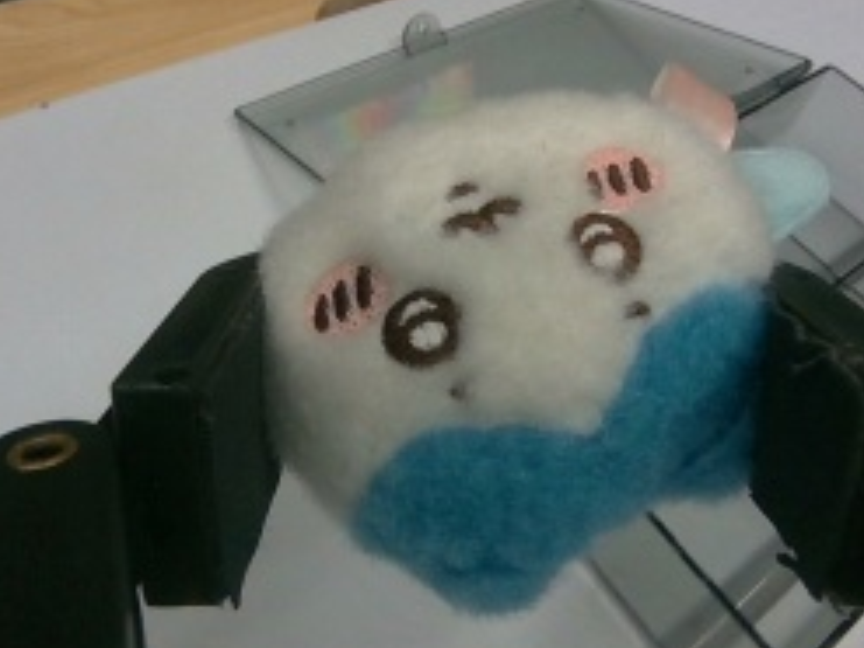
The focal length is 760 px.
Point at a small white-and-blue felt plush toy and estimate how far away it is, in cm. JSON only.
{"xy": [515, 271], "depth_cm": 7.0}
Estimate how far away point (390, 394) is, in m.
0.07
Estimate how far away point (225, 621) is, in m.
0.19
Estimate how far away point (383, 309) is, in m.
0.07
